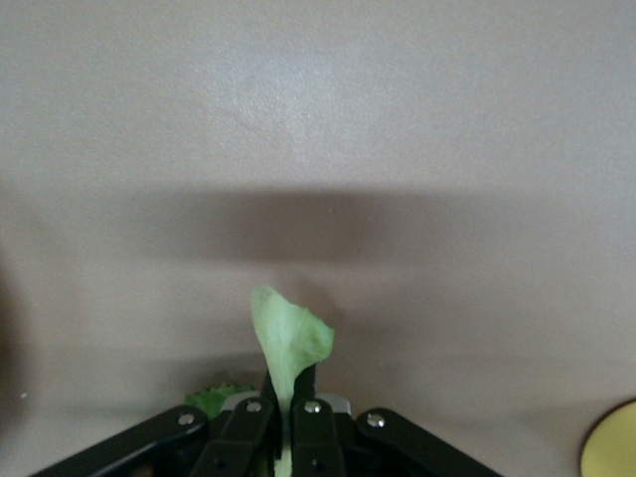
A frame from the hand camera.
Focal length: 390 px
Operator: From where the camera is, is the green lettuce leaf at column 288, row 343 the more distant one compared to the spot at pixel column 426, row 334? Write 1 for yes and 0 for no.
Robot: 0
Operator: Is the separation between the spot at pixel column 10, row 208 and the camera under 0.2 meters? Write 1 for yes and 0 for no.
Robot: 1
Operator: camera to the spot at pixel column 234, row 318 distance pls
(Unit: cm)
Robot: 16 centimeters
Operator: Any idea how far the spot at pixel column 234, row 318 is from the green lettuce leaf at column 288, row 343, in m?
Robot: 0.03 meters
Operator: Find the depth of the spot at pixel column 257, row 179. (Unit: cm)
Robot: 15 centimeters
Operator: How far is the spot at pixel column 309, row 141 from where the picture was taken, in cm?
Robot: 15 centimeters
